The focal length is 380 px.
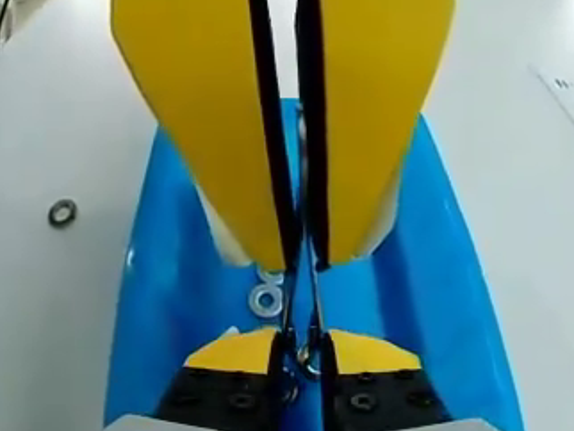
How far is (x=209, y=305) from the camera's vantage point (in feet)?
0.526

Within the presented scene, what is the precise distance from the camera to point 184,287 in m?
0.155

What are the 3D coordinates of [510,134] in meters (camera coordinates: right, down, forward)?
(0.165, -0.056, 0.239)

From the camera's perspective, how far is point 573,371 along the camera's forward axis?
0.459 feet

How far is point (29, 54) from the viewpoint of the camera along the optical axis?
29.0 centimetres

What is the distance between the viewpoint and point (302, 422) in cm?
13.4

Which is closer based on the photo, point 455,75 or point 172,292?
point 172,292

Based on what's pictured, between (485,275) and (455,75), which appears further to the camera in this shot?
(455,75)

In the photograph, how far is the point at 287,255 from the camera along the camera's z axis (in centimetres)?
6.3

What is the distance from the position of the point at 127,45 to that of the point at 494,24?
0.452 m

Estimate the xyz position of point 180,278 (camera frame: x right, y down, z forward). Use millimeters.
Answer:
(-45, 28, 155)

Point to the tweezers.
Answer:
(314, 296)

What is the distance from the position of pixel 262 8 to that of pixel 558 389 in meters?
0.201

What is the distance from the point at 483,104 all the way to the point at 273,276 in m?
0.215

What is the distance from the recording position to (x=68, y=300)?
16.0cm

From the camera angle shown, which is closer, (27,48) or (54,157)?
(54,157)

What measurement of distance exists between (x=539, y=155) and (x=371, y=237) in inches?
9.41

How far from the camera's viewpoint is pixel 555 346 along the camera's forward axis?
14.9cm
